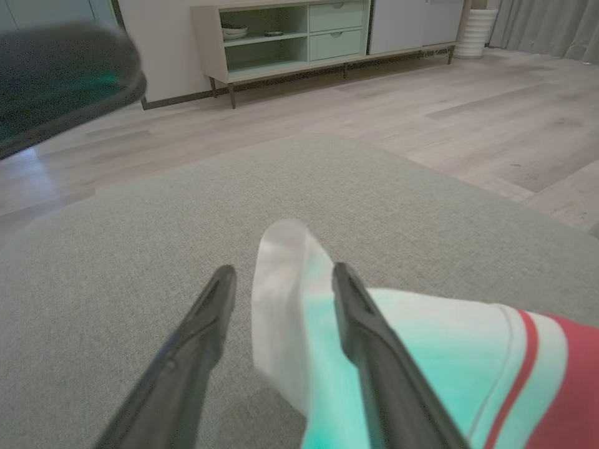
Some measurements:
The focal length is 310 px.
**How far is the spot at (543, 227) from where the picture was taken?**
About 280 millimeters from the camera.

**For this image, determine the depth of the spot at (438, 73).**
Looks like 2403 millimeters.

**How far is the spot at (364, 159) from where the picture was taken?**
I'd say 404 millimeters.

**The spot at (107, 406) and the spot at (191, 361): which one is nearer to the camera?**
It looks like the spot at (191, 361) is nearer.

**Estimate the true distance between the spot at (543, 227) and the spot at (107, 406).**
Estimated: 358 millimeters.

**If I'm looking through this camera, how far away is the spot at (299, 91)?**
Around 2147 millimeters.

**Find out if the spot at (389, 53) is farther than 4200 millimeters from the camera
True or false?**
False.

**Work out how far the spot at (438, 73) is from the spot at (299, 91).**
Approximately 1078 millimeters.

